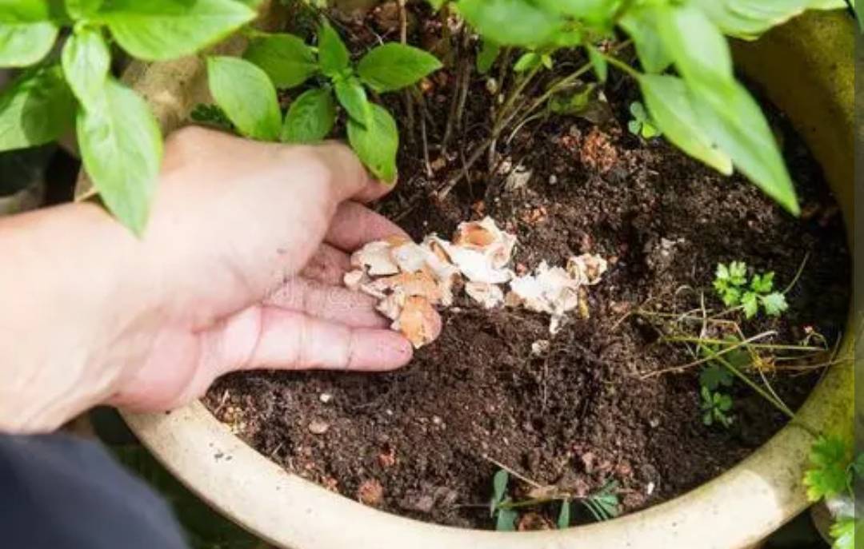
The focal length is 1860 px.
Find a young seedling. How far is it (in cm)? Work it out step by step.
Location: (320, 93)
Opposite edges: (209, 80), (435, 70)
Size in pixels = √((435 − 209)² + (80 − 70)²) = 226 px
Actual size ≈ 8.0 cm
Depth = focal length × actual size ÷ size in pixels = 1860 × 8.0 ÷ 226 = 65.8 cm
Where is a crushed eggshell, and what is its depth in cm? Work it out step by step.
Location: (471, 266)
Opposite edges: (344, 279), (598, 279)
Size in pixels = 598 − 344 = 254 px
Actual size ≈ 9.7 cm
Depth = focal length × actual size ÷ size in pixels = 1860 × 9.7 ÷ 254 = 71.0 cm
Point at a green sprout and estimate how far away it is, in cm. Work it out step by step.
Location: (748, 292)
Opposite edges: (714, 273), (786, 309)
Size in pixels = √((786 − 714)² + (309 − 273)²) = 80 px
Actual size ≈ 3.0 cm
Depth = focal length × actual size ÷ size in pixels = 1860 × 3.0 ÷ 80 = 69.8 cm
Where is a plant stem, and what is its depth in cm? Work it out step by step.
Location: (738, 342)
Opposite edges: (662, 338), (823, 347)
Size in pixels = √((823 − 662)² + (347 − 338)²) = 161 px
Actual size ≈ 6.0 cm
Depth = focal length × actual size ÷ size in pixels = 1860 × 6.0 ÷ 161 = 69.3 cm
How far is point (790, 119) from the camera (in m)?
0.74
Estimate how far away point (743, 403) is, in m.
0.69
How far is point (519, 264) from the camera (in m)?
0.72
